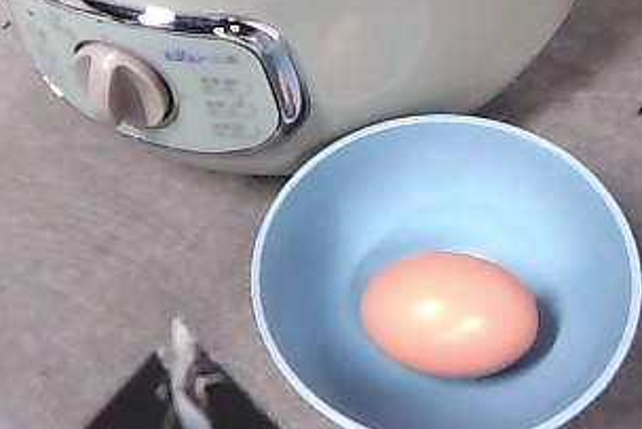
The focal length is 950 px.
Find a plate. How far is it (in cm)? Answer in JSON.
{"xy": [303, 296], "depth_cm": 34.2}
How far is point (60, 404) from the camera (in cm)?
37.5
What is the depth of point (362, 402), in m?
0.323
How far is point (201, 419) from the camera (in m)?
0.107
